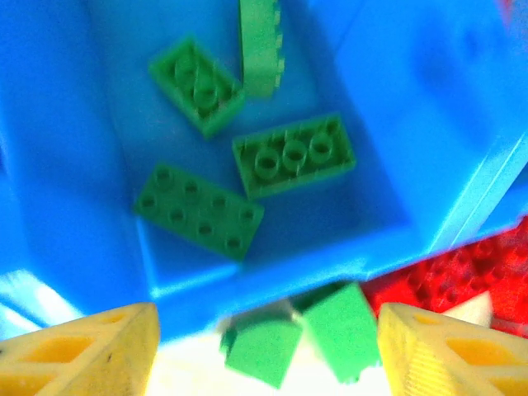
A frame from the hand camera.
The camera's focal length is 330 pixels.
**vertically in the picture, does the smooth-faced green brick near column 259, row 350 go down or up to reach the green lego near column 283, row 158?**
up

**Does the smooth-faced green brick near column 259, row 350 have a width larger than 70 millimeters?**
Nope

